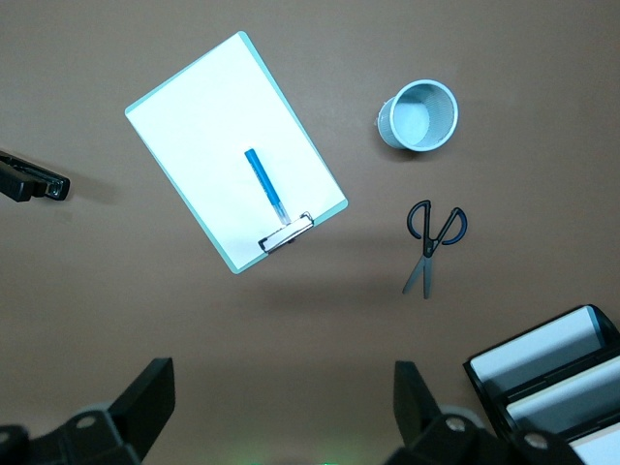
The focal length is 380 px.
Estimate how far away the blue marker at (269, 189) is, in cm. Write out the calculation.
Real size ≈ 13.1 cm
Edge pixels: (248, 149), (287, 224)
Size in the image = √((287 − 248)² + (224 − 149)²) = 85 px
Distance = focal length × real size ÷ size in the image = 380 × 13.1 ÷ 85 = 58.6 cm
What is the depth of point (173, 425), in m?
0.670
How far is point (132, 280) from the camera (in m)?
0.622
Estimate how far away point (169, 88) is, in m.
0.568
